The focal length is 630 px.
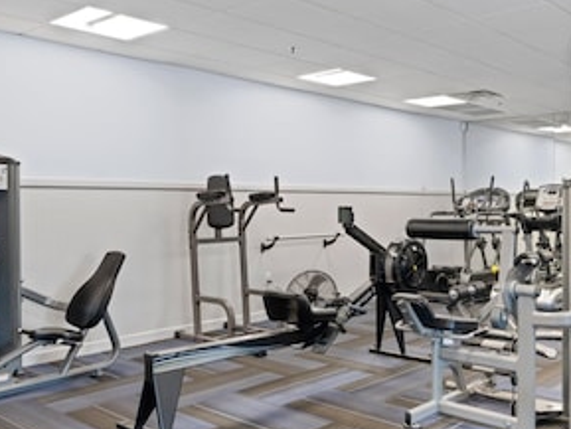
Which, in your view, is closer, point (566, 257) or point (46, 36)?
point (566, 257)

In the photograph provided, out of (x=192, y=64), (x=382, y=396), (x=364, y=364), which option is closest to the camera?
(x=382, y=396)

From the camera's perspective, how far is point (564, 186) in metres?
3.20

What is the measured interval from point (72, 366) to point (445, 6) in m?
3.73

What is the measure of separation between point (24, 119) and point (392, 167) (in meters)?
4.66

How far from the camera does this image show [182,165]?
20.2ft

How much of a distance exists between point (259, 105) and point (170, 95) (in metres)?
1.05

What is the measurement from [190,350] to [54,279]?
234 centimetres

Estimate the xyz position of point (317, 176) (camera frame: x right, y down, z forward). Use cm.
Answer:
(40, -44, 735)

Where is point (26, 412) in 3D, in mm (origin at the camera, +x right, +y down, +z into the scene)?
(-1534, 1201, 4134)

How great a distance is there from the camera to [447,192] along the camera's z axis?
30.1ft

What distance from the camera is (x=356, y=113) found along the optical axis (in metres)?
7.92

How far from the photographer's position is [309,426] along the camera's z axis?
3.58 m

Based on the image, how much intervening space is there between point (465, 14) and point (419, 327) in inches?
89.6

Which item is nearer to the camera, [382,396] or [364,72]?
[382,396]

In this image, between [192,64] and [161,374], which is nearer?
[161,374]

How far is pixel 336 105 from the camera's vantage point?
301 inches

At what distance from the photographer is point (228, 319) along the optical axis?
5.89m

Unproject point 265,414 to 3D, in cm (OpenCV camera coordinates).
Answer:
(-10, 119, 383)

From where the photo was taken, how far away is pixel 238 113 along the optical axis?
21.8ft

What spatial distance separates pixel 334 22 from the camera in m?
4.67

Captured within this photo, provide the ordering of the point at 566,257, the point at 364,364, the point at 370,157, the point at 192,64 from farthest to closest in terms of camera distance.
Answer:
the point at 370,157
the point at 192,64
the point at 364,364
the point at 566,257

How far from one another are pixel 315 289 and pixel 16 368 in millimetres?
2270
